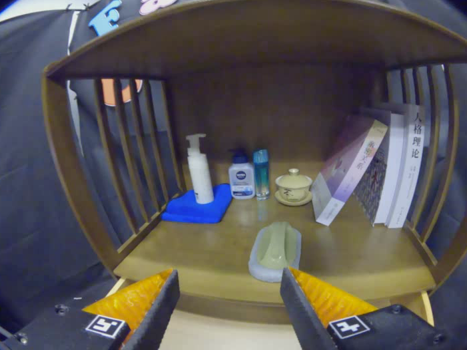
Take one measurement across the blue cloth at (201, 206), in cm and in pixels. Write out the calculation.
Actual size ≈ 16.0 cm
Endpoints: (163, 214), (230, 201)
Size in pixels = √((230 − 163)² + (214 − 201)²) = 68 px
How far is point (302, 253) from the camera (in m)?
0.325
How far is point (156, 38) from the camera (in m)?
0.179
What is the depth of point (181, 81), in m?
0.458
